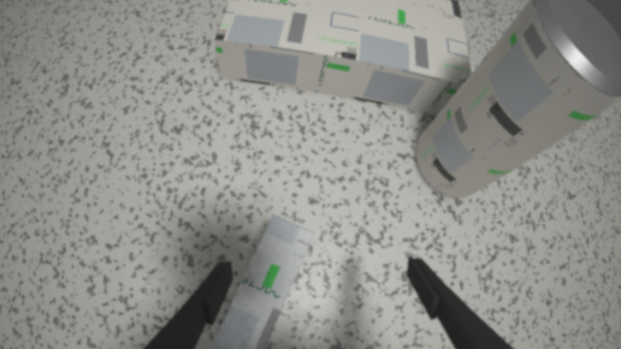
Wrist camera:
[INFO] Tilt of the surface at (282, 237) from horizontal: 0 deg
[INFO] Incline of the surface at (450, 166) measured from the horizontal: 90 deg
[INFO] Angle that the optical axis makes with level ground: 70 deg
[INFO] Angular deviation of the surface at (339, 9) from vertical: 90 deg
